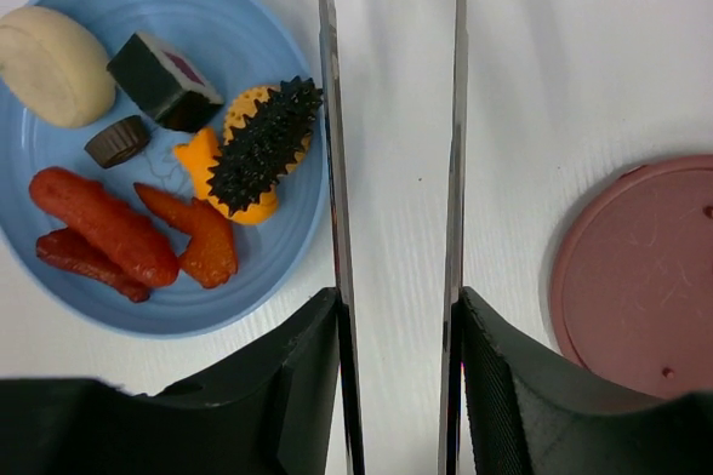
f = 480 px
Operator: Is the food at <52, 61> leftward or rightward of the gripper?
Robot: Left.
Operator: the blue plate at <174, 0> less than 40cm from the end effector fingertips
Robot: Yes.
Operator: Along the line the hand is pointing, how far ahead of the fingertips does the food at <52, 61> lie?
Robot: About 130mm.
